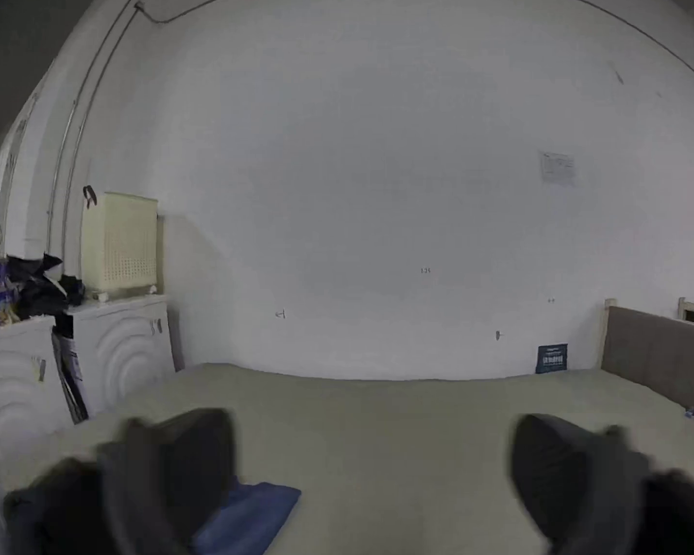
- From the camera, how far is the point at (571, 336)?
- Looks like 0.998 metres.
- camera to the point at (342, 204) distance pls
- 1.165 metres from the camera.
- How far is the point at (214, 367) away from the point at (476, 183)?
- My estimate is 1.496 metres.
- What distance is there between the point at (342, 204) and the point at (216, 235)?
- Close to 0.644 metres.
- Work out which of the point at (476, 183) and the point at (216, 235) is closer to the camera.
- Looks like the point at (476, 183).
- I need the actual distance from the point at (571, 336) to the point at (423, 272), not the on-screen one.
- It comes to 0.815 metres.
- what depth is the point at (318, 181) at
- About 1.179 metres from the camera.
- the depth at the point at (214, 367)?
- I'd estimate 1.223 metres.
